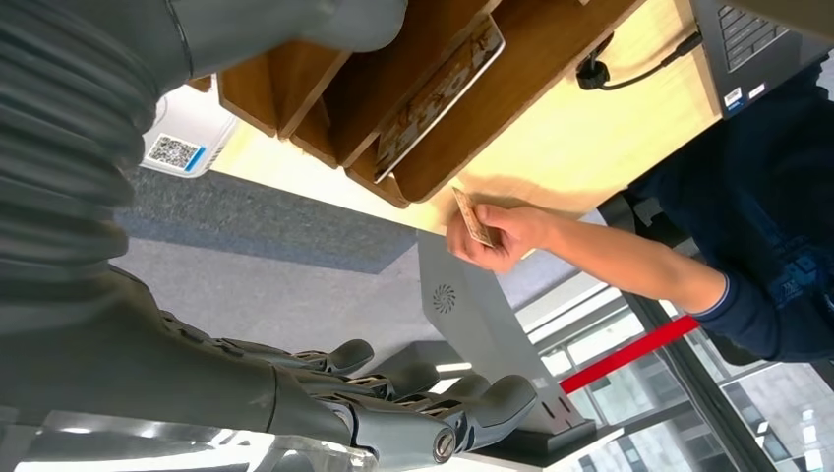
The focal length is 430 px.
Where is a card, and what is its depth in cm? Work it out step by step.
Location: (479, 231)
Opposite edges: (457, 189), (485, 244)
Size in the image = sqrt((485 - 457)^2 + (244 - 189)^2) = 62 px
Physical size: about 6.2 cm
Distance = focal length * physical size / size in the image = 430 * 6.2 / 62 = 43.0 cm
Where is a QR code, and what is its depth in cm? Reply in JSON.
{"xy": [172, 151], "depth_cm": 22.4}
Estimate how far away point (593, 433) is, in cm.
104.4
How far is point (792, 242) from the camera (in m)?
0.55
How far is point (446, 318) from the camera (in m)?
1.27
